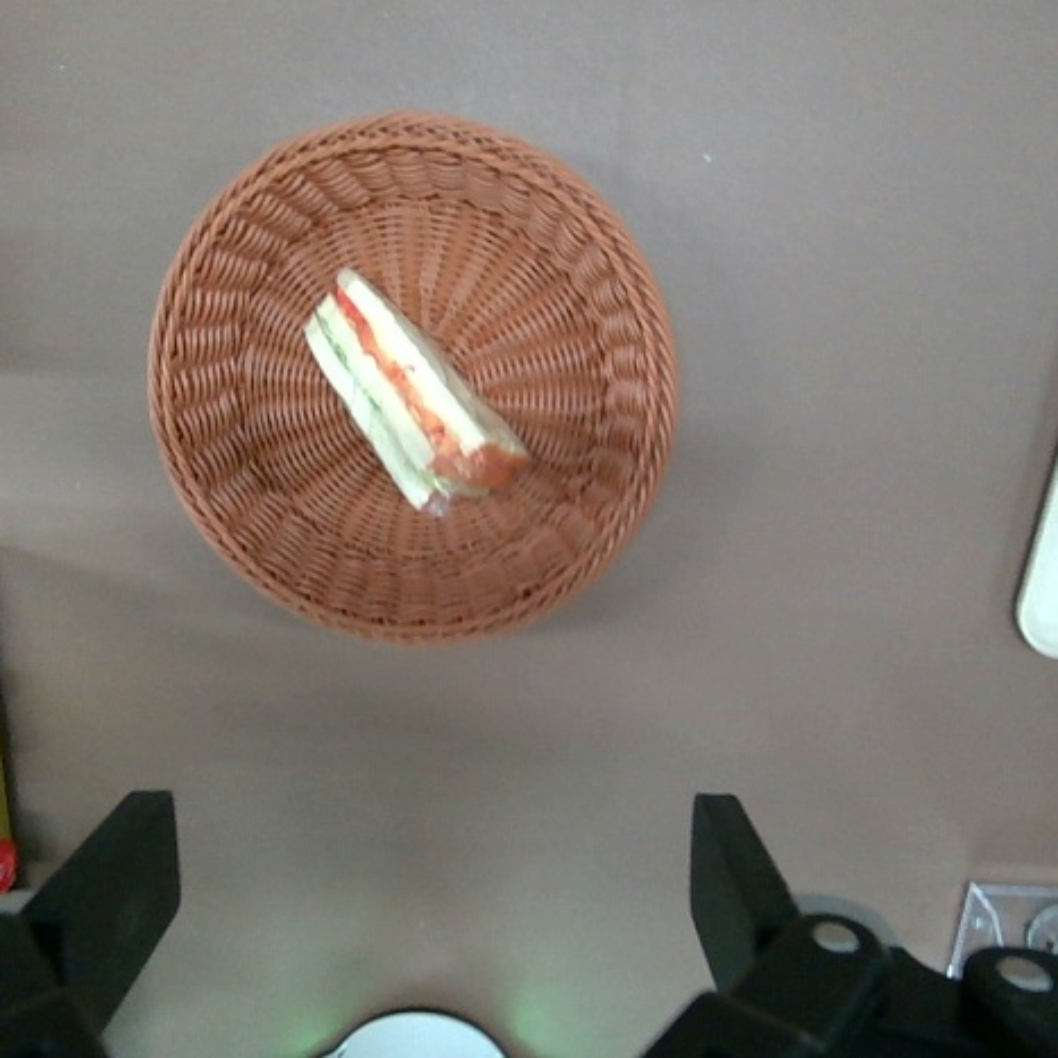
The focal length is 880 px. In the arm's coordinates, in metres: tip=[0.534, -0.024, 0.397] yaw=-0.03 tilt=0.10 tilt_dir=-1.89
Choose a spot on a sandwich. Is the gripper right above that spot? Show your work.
Sandwich: at (411, 390)
Spot straight below the gripper: (496, 471)
Gap right in the image ≈ -0.042 m
Gap up in the image ≈ 0.044 m
Image right, in the arm's axes = (cos(yaw), sin(yaw)) = (cos(-0.03), sin(-0.03)) = (1.000, -0.030)
Image up, in the arm's axes = (-sin(yaw), cos(yaw)) = (0.030, 1.000)
Move = gap right · image right + gap up · image up = -0.042 · (1.000, -0.030) + 0.044 · (0.030, 1.000) = (-0.041, 0.045) m
New position = tip + move = (0.534, -0.024) + (-0.041, 0.045) = (0.493, 0.021) m
Length of the move = √((-0.041)² + 0.045²) = 0.061 m
Lined up (within 0.02 m)? 0.061 ≥ 0.02, so no
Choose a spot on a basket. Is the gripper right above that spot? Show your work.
Basket: at (229, 504)
Spot straight below the gripper: (496, 471)
Gap right in the image ≈ -0.161 m
Gap up in the image ≈ -0.029 m
Image right, in the arm's axes = (cos(yaw), sin(yaw)) = (cos(-0.03), sin(-0.03)) = (1.000, -0.030)
Image up, in the arm's axes = (-sin(yaw), cos(yaw)) = (0.030, 1.000)
Move = gap right · image right + gap up · image up = -0.161 · (1.000, -0.030) + (-0.029) · (0.030, 1.000) = (-0.162, -0.024) m
New position = tip + move = (0.534, -0.024) + (-0.162, -0.024) = (0.372, -0.048) m
Length of the move = √((-0.162)² + (-0.024)²) = 0.164 m
Lined up (within 0.02 m)? 0.164 ≥ 0.02, so no
